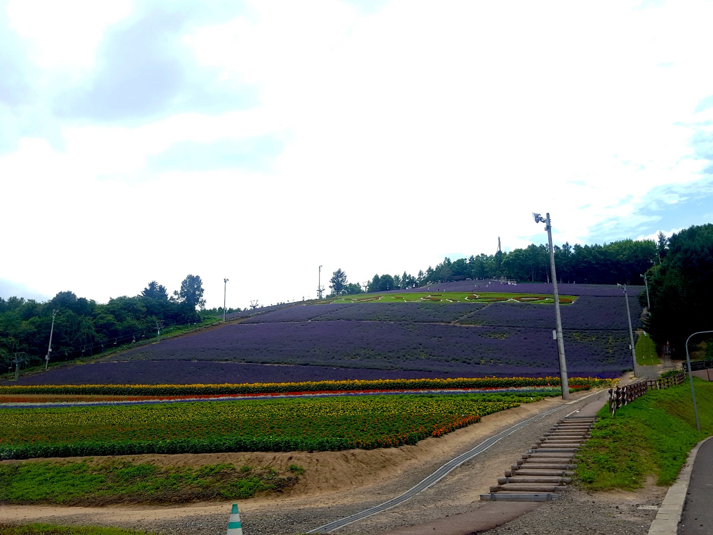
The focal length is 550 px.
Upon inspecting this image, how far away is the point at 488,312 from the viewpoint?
79796 millimetres

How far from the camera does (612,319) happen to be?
7126cm

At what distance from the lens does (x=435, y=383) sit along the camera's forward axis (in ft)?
152

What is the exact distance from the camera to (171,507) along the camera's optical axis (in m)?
17.9

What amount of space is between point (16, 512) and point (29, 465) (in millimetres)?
5504

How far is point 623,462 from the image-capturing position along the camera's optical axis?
17254 mm

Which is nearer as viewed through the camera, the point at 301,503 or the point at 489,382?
the point at 301,503

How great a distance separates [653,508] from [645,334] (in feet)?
209

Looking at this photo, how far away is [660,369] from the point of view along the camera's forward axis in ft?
179

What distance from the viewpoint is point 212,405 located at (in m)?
37.8

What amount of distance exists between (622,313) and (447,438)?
192 ft

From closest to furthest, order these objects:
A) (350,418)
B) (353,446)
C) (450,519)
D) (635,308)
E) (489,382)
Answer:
1. (450,519)
2. (353,446)
3. (350,418)
4. (489,382)
5. (635,308)

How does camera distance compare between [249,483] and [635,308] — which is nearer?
[249,483]

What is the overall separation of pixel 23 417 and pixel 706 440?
4124 centimetres

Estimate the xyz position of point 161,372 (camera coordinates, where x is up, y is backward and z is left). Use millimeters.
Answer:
(-10819, -55161, 19988)

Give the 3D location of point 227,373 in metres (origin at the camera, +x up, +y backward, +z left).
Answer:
(-10.55, -53.85, 12.86)

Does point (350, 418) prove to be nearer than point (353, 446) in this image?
No

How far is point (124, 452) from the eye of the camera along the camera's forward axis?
23198 mm

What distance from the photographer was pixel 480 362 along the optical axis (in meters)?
53.8

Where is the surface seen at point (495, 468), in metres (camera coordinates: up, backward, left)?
(-6.88, -19.28, -4.71)

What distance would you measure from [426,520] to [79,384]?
1953 inches

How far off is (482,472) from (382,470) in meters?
3.85

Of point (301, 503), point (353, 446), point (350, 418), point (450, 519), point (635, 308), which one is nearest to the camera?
point (450, 519)
